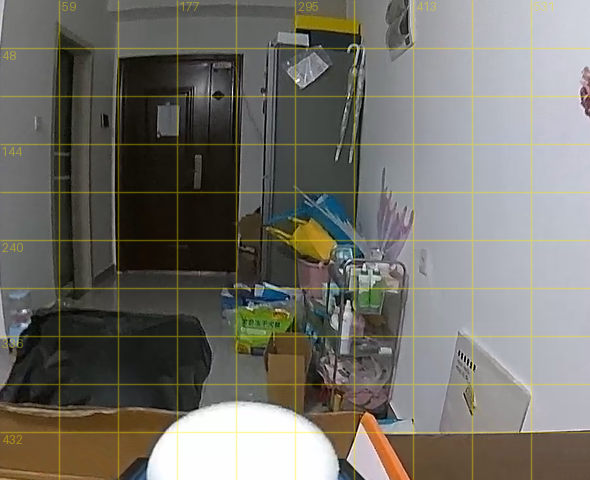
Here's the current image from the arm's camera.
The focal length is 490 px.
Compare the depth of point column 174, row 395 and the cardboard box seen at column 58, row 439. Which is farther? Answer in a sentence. Of point column 174, row 395 and the cardboard box seen at column 58, row 439, the camera is farther from point column 174, row 395.
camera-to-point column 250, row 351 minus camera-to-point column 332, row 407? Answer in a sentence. The distance from the camera to point column 250, row 351 exceeds that to point column 332, row 407 by 0.60 meters.
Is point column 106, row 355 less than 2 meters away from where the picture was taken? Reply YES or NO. YES.
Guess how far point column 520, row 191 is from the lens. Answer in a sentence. The depth of point column 520, row 191 is 1.09 meters.
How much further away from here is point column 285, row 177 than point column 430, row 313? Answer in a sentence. Seen from the camera, point column 285, row 177 lies further off than point column 430, row 313 by about 1.24 meters.
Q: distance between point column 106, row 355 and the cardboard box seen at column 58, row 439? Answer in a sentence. The cardboard box seen at column 58, row 439 lies at a distance from point column 106, row 355 of about 0.83 meters.
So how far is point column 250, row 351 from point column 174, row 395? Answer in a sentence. Going straight from point column 250, row 351 to point column 174, row 395 covers 1.51 meters.
